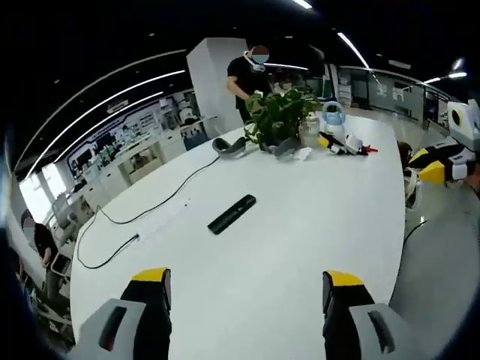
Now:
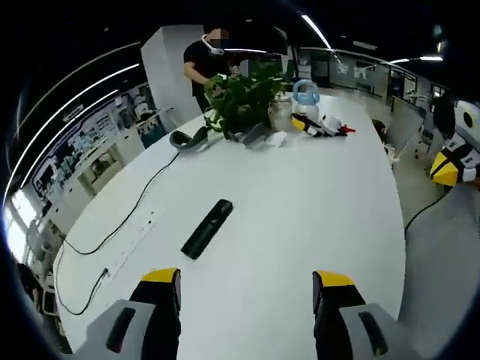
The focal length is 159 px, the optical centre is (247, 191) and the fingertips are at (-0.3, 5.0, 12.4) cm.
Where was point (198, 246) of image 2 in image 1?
[221, 225]
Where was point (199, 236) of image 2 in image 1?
[224, 218]
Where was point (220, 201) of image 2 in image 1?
[247, 196]
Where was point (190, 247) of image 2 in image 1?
[214, 225]
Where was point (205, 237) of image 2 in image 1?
[229, 220]
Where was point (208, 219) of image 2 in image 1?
[235, 207]
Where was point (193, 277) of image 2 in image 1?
[211, 248]
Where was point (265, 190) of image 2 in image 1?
[285, 192]
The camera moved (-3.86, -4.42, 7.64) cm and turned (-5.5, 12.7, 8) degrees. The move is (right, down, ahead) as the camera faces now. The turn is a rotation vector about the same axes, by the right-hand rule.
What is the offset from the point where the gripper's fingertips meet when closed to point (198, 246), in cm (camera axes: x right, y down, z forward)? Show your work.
Same point in image 1: (221, 225)
Lens distortion: too large to triangulate
Depth by eye ≈ 28.6 cm
Right of the camera ≈ -9.6 cm
Down from the camera ≈ 10.8 cm
Offset = (right, down, depth) − fingertips = (-9.6, 10.8, 28.6) − (-0.3, 5.0, 12.4) = (-9.3, 5.8, 16.2) cm
Would closing now pinch that exact spot? no
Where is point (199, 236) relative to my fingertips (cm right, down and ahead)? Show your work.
Same point in image 1: (224, 218)
Lens distortion: small
Without the rotation = (224, 218) rotated by (5.5, -12.7, -8) degrees = (190, 209)
Parallax in y = 209 − 236 = -27 px
Pixels from centre = 209 − 191 = 18 px
Depth = (focal length × move down − pixels from centre × move ahead) / parallax = (159 × (-4.42) − 18 × 7.64) / (-27) = (-702.78 − 137.52) / (-27) = -840.3 / (-27) = 31.1 cm
Right of the camera ≈ -9.9 cm
Down from the camera ≈ 9.4 cm
Offset = (right, down, depth) − fingertips = (-9.9, 9.4, 31.1) − (-0.3, 5.0, 12.4) = (-9.6, 4.4, 18.7) cm
Would closing now pinch that exact spot? no
